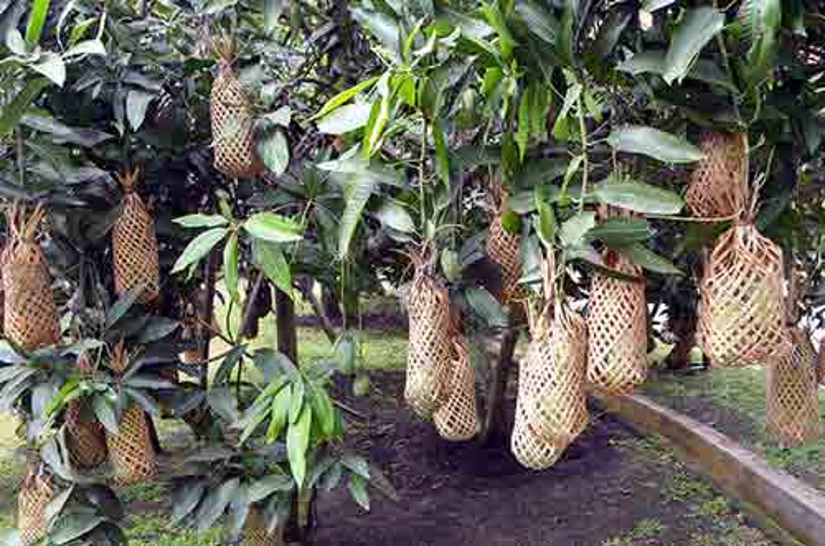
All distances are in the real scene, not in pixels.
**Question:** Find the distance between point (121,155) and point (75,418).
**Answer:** 0.7 meters

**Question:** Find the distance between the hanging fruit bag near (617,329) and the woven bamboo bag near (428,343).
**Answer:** 0.5 meters

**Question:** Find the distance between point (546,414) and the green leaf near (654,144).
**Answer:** 0.5 meters

